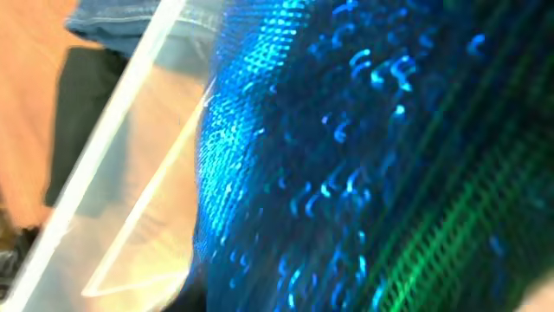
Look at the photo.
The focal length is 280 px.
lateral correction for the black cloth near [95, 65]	Left
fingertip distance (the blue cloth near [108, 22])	251mm
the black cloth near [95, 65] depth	318mm
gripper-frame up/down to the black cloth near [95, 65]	32mm up
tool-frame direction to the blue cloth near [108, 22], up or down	Up
